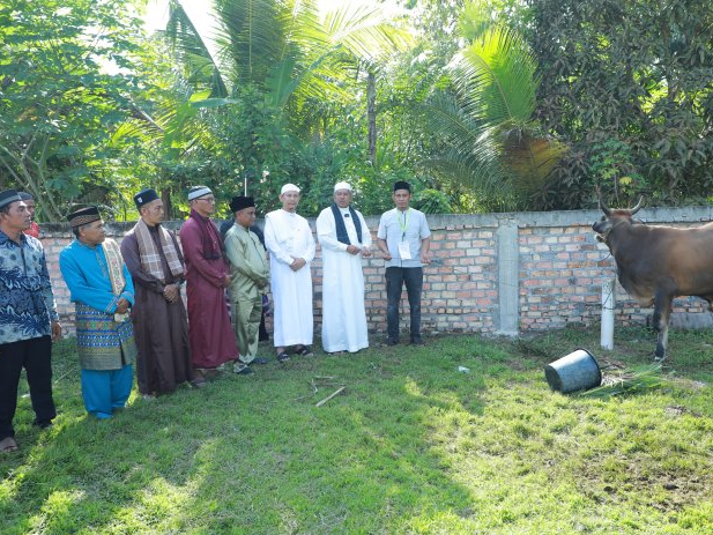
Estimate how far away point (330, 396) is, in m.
5.209
